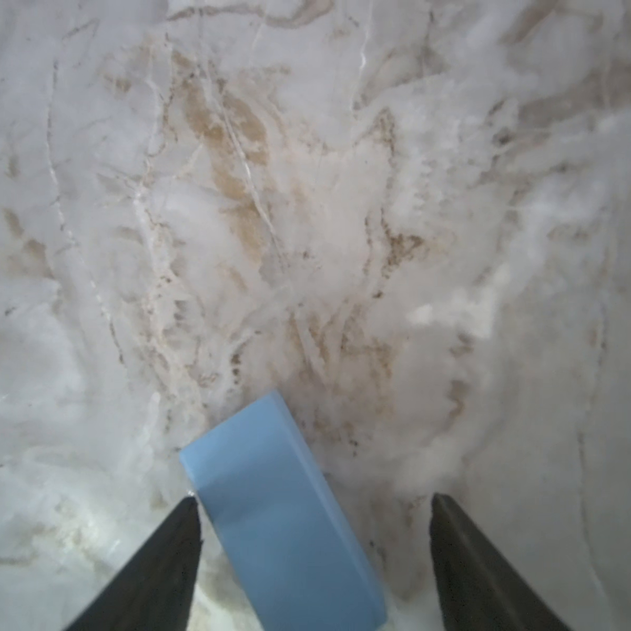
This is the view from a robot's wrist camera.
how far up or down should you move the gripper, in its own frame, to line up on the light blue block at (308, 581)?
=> Down 0.6 cm.
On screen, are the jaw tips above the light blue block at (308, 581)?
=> Yes.
